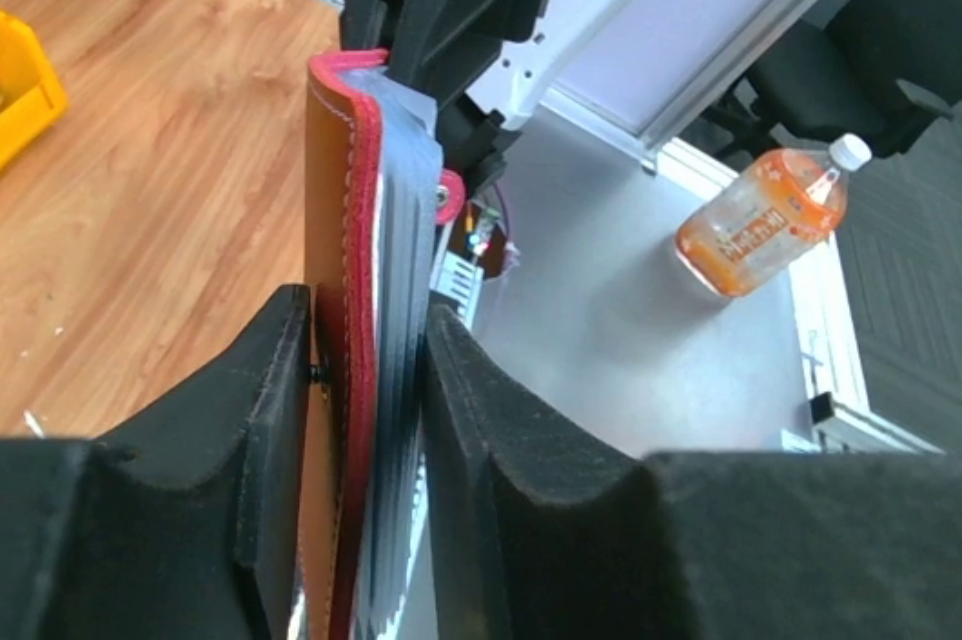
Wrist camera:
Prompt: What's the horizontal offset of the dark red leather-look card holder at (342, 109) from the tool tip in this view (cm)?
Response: Left by 0.4 centimetres

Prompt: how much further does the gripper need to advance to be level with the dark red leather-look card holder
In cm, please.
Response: 0.6 centimetres

